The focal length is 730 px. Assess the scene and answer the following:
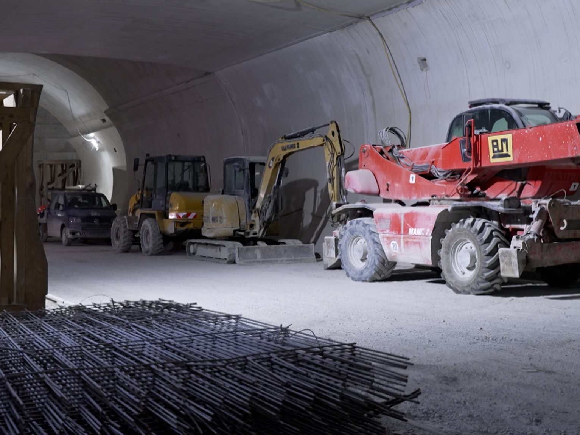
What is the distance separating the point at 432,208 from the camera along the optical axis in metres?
9.93

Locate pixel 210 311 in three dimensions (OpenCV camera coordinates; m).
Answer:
(-0.73, 0.86, 6.64)

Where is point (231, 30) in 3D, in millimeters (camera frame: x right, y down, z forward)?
(-1134, -3615, 14012)

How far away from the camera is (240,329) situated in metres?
5.53

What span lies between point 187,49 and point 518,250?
31.6ft

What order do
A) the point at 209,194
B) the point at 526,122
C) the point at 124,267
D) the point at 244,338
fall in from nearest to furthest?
the point at 244,338 → the point at 526,122 → the point at 124,267 → the point at 209,194

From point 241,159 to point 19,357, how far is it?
10892 millimetres

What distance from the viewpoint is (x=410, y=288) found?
1008 cm

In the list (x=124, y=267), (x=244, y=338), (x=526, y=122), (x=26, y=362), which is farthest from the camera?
(x=124, y=267)

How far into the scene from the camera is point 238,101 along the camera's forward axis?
18.4 m

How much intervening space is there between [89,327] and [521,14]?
794 centimetres

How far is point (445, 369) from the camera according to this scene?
17.2 ft

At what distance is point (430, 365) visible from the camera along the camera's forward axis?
5.36 m

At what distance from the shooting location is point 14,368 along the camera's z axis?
171 inches

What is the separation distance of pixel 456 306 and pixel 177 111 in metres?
14.5

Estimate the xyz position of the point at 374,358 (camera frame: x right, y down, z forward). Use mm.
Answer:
(548, 919, 4757)

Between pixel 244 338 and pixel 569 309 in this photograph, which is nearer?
pixel 244 338

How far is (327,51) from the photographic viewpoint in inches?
572

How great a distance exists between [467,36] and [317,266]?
4.68 meters

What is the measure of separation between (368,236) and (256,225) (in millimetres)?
4159

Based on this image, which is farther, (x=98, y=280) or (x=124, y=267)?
(x=124, y=267)

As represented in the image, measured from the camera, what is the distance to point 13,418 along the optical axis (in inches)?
139
